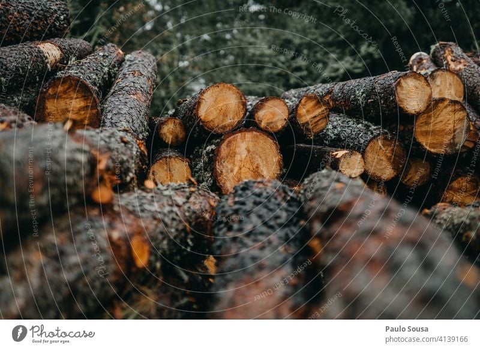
The cut log end at (246, 158) or the spot at pixel (51, 219), which one's closer? Tell me briefly.

Looks like the spot at pixel (51, 219).

The spot at pixel (74, 286) or the spot at pixel (2, 0), which one's closer? Tell me briefly.

Looks like the spot at pixel (74, 286).

The spot at pixel (53, 189) or the wooden log at (374, 95), which one's closer? Tell me briefly.

Looks like the spot at pixel (53, 189).

The wooden log at (374, 95) is how far from the cut log end at (246, 158) in feet? A rough figure will do. Tell me briefly.

Somewhere around 2 ft.

Please give distance of the spot at pixel (2, 0) from the spot at pixel (51, 219). [feet] A rough figure will do. Tell me briefly.

Estimated: 4 ft.

